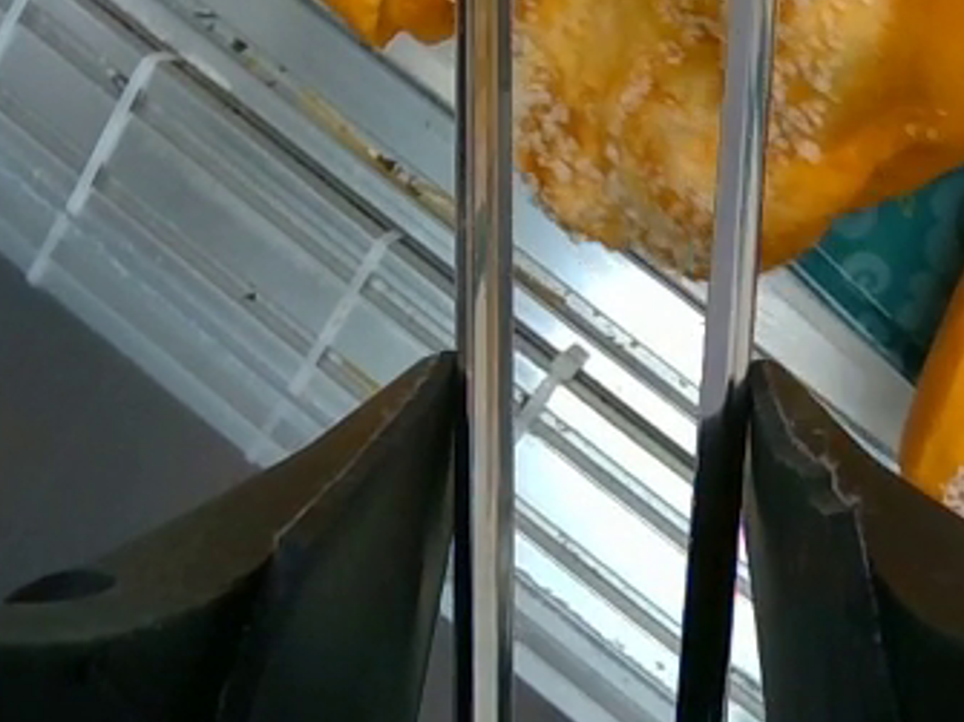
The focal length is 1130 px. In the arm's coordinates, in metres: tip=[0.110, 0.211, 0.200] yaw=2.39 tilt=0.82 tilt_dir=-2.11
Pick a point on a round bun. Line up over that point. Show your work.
Round bun: at (907, 12)
Going straight down, the gripper lands at: (768, 258)
Error right in the image: about 0.037 m
Error up in the image: about 0.057 m
Image right, in the arm's axes = (cos(yaw), sin(yaw)) = (cos(2.39), sin(2.39)) = (-0.731, 0.683)
Image up, in the arm's axes = (-sin(yaw), cos(yaw)) = (-0.683, -0.731)
Move = error right * image right + error up * image up = 0.037 * (-0.731, 0.683) + 0.057 * (-0.683, -0.731) = (-0.066, -0.016) m
New position = tip + move = (0.110, 0.211) + (-0.066, -0.016) = (0.044, 0.195) m
Length of the move = sqrt((-0.066)^2 + (-0.016)^2) = 0.068 m
Already lined up (within 0.02 m)? 0.068 >= 0.02, so no
